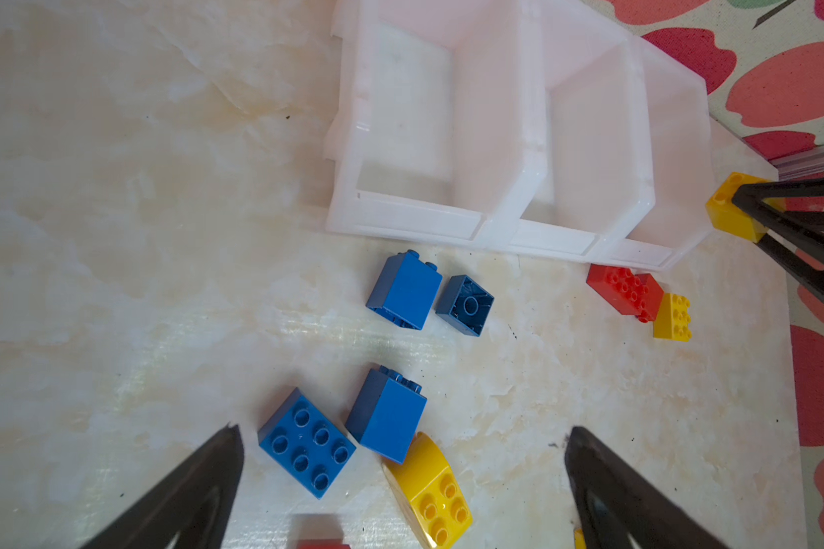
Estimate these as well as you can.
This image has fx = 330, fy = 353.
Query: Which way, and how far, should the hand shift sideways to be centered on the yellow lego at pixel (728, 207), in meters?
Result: right: 0.214 meters
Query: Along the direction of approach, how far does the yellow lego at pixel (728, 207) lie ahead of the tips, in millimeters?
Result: about 145 millimeters
